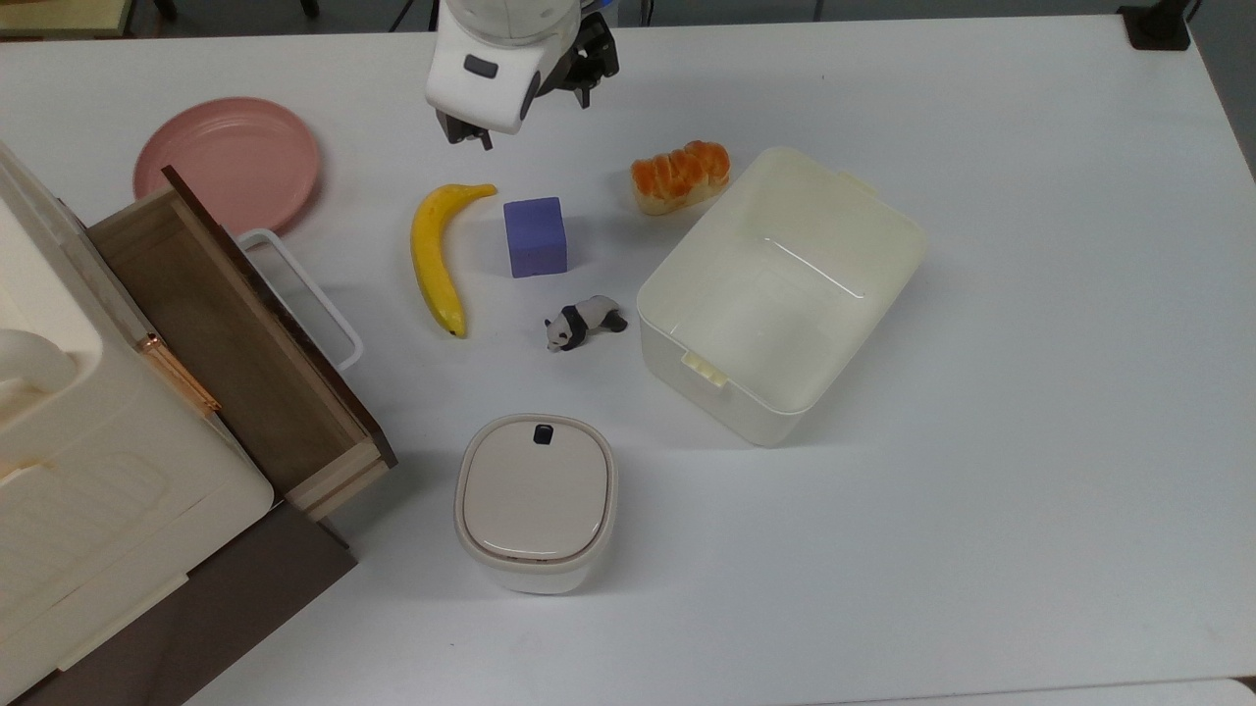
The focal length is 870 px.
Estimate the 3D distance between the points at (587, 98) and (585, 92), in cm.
1.3
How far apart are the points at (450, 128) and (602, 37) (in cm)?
13.7
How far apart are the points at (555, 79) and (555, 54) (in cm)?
6.0
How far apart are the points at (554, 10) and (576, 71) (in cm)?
17.0
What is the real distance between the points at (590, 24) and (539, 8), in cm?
15.5
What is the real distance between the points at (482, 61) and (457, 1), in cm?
3.9
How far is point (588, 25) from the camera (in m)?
0.673
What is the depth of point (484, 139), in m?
0.735
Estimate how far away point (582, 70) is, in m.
0.721
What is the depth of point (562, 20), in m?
0.550
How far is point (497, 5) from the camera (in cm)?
51.1
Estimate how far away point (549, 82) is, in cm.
63.4
